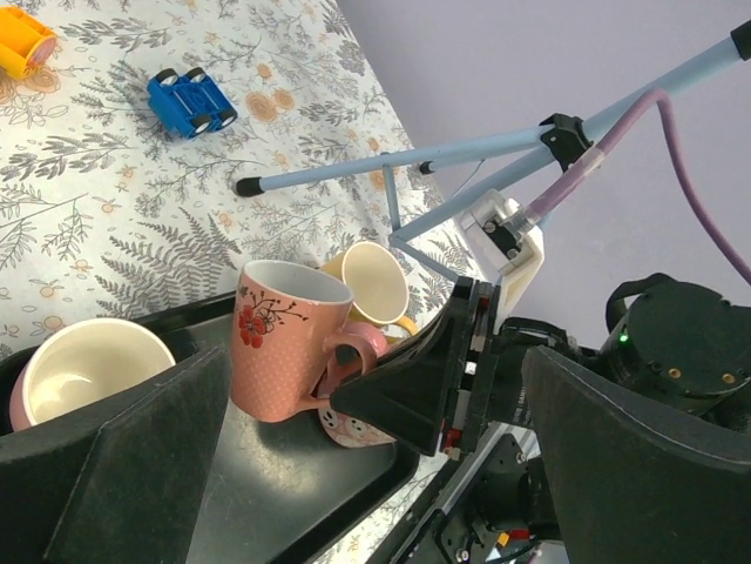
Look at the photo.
Horizontally in the frame, is the hand to the right or left of the mug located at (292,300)?
Options: right | left

right

From the black tray located at (296,487), is the gripper toward the right or left edge of the image?
Options: right | left

right

To be placed on the mug, does the black tray located at (296,487) have to go down or up in the frame?
Options: down | up

up

